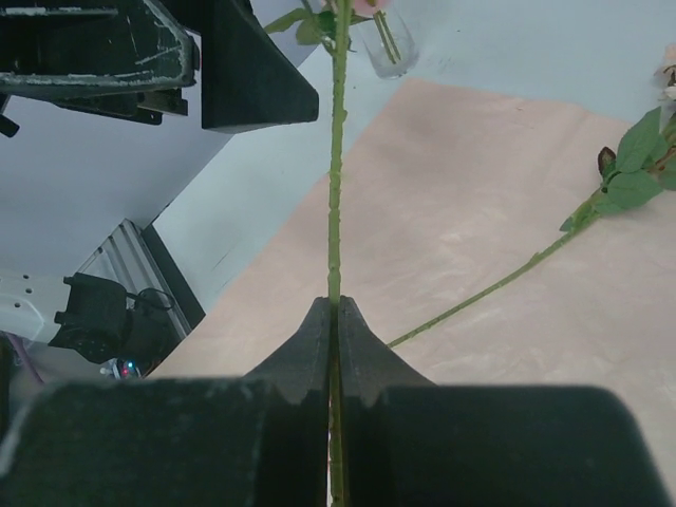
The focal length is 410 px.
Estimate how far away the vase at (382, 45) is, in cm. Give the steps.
Actual size ≈ 6.3 cm
Endpoints: (367, 53), (409, 32)
Size in the image = √((409 - 367)² + (53 - 32)²) = 47 px
Depth = focal length · actual size / size in the image = 410 · 6.3 / 47 = 55.0 cm
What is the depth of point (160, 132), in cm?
73.3
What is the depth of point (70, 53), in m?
0.143
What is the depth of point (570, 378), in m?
0.329
